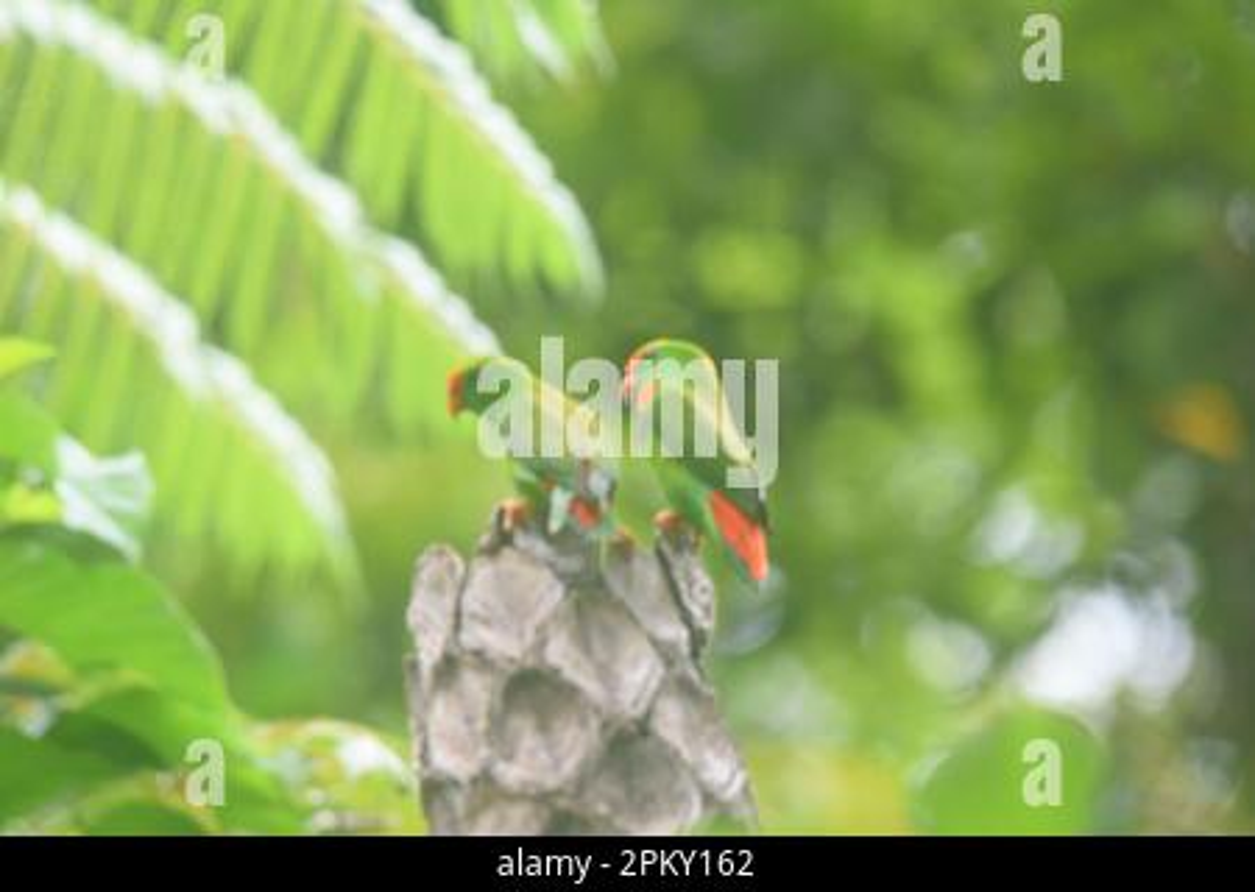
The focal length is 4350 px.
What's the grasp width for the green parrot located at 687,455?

4.5cm.

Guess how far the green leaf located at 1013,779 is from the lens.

238.1cm.

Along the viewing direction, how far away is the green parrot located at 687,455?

209.9cm.

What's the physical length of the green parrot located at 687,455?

12.8cm.

